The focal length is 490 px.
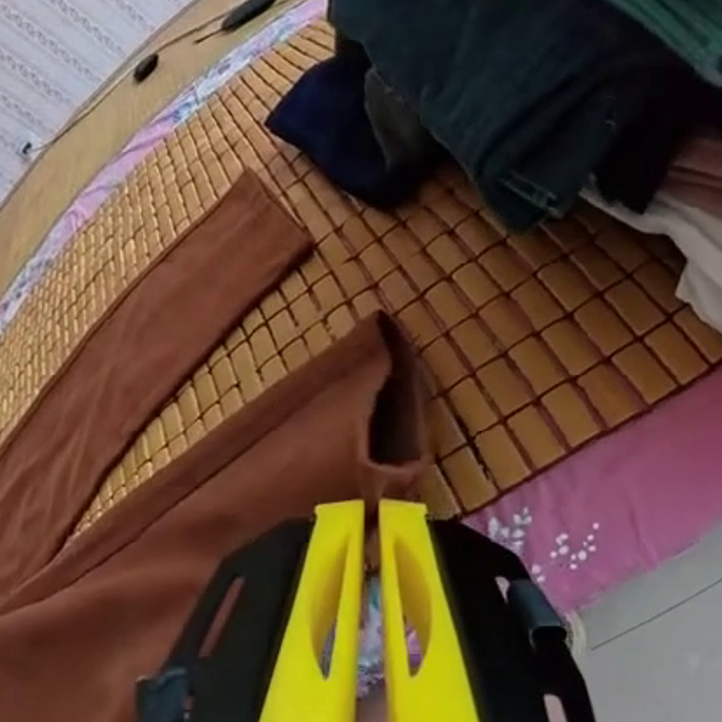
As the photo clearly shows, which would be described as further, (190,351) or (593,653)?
(593,653)

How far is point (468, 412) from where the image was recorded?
1.054 feet

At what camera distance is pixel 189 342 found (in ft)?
1.68

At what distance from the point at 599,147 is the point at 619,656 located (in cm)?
73.3

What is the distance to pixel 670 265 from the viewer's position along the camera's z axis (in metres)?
0.29

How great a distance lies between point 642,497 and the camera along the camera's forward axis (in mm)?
257

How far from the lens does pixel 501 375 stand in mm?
322

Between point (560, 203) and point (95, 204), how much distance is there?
3.158 ft

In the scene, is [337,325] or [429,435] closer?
[429,435]

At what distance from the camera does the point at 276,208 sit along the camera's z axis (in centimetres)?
53.9

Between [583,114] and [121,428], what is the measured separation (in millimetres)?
517

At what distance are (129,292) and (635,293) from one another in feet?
1.99

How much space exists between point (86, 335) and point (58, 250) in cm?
41.8

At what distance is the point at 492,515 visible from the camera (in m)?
0.28

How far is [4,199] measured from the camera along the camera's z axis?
1.70 metres

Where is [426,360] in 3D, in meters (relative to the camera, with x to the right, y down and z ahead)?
(0.047, -0.002, 0.356)

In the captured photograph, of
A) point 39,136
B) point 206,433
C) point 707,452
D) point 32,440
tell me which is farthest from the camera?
point 39,136

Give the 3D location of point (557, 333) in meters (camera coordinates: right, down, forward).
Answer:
(0.129, -0.022, 0.315)

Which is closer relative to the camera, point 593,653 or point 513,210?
point 513,210

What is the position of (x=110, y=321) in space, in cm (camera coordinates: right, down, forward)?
(-34.6, -7.0, 64.7)

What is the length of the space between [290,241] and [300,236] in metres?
0.01

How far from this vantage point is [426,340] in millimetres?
364

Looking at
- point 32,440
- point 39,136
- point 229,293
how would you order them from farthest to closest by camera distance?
1. point 39,136
2. point 32,440
3. point 229,293
